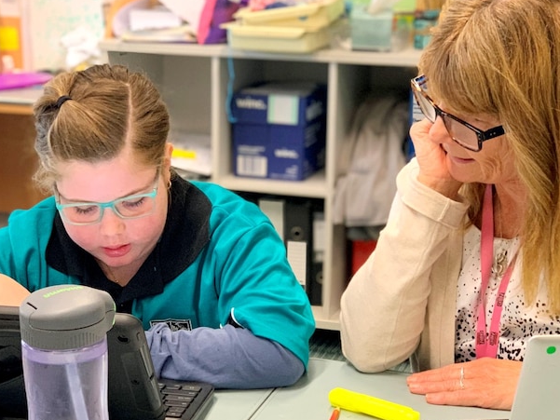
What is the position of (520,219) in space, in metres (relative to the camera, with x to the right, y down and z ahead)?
(0.38, 0.01, 1.41)

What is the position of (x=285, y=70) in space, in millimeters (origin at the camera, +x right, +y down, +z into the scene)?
(19, -477, 3046)

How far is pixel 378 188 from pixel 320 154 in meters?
0.30

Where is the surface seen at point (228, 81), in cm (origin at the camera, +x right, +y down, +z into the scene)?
(-16, -40, 274)

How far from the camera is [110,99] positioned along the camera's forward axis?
1337 millimetres

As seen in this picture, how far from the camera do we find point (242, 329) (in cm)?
131

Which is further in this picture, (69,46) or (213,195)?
(69,46)

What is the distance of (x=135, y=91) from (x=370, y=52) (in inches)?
50.5

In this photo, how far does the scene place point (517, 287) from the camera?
1.38 meters

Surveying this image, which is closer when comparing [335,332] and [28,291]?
[28,291]

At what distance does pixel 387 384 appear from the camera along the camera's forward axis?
1.31m

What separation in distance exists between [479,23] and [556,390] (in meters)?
0.58

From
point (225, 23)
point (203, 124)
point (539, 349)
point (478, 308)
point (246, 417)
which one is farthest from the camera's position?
point (203, 124)

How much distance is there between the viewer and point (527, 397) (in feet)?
2.85

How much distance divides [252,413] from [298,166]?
1558 millimetres

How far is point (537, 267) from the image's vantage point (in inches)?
52.1

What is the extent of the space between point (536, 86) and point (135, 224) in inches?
23.7

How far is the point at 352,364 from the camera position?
1374 mm

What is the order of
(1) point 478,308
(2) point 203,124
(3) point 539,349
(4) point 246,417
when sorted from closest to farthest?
(3) point 539,349, (4) point 246,417, (1) point 478,308, (2) point 203,124

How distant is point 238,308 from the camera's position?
1.33 metres

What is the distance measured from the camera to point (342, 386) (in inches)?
51.1

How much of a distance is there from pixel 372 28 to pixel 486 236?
1250 mm

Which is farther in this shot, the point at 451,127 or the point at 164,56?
the point at 164,56
